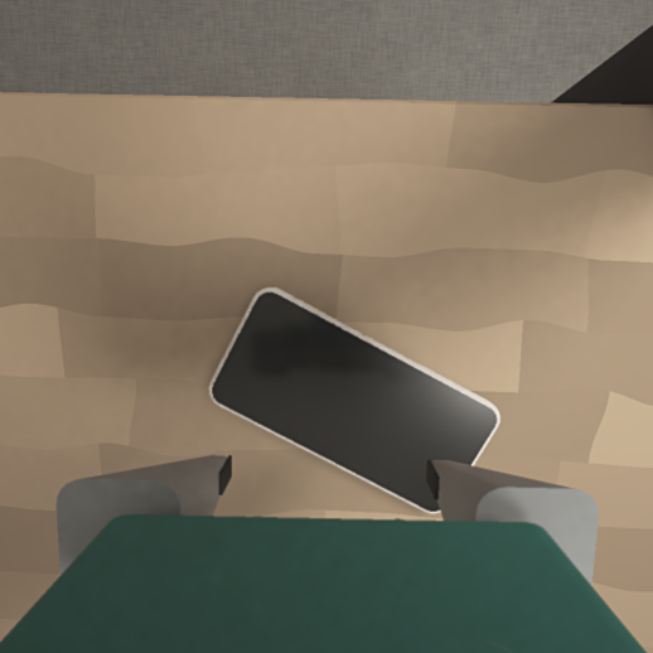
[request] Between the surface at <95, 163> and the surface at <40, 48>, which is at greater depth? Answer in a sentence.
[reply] Comparing how far the surface at <95, 163> and the surface at <40, 48> are from the camera, the farther is the surface at <40, 48>.
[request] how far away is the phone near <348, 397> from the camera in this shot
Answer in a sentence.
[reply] Measured from the camera, the phone near <348, 397> is 22.9 cm away.
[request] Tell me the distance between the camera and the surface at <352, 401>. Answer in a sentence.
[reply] From where the picture was taken, the surface at <352, 401> is about 22.9 cm away.
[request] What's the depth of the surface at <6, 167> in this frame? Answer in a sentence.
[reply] The range from the camera to the surface at <6, 167> is 22.6 cm.
